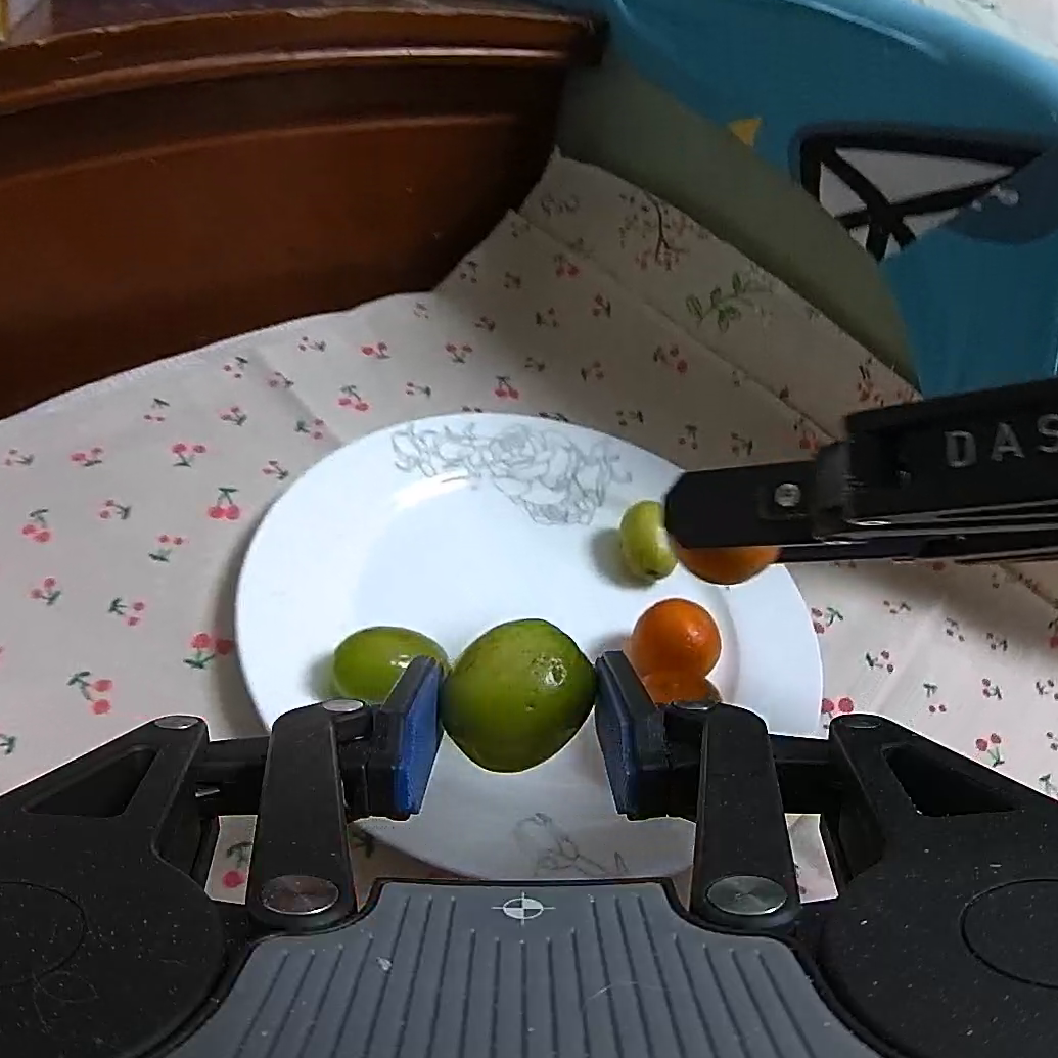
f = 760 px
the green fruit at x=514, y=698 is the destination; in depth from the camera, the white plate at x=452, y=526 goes closer
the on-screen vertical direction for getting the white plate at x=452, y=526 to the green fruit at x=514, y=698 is down
